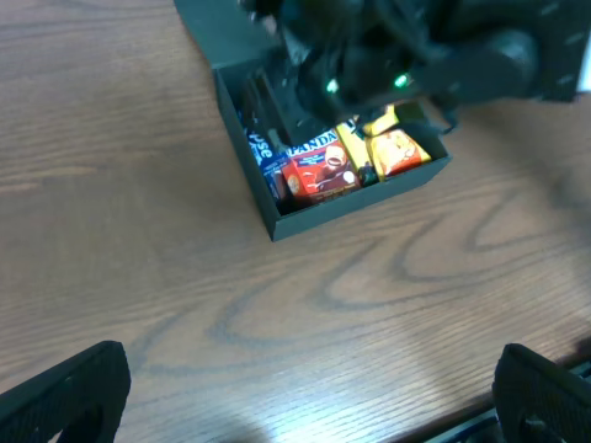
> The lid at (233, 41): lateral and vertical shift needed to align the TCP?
8.4 cm to the left, 5.7 cm up
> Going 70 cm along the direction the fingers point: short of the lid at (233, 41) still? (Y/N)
N
